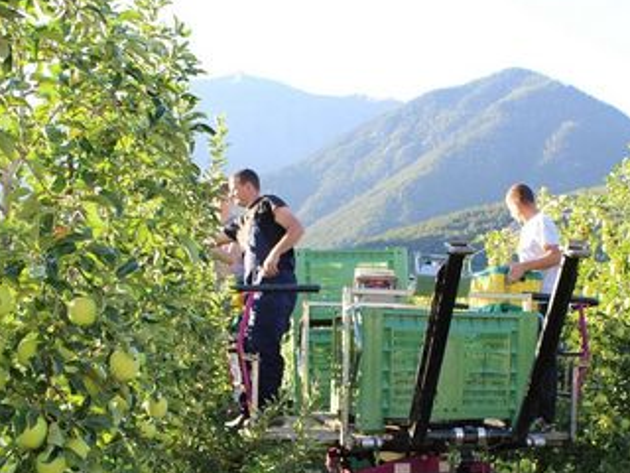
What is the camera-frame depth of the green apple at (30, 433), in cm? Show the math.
Opposite edges: (19, 446), (47, 423)
Actual size across the view ~ 8.0 cm
Apparent size = sqrt((47 - 19)**2 + (446 - 423)**2) = 36 px
Focal length ~ 960 px
Depth = focal length * actual size / apparent size = 960 * 8.0 / 36 = 213.3 cm
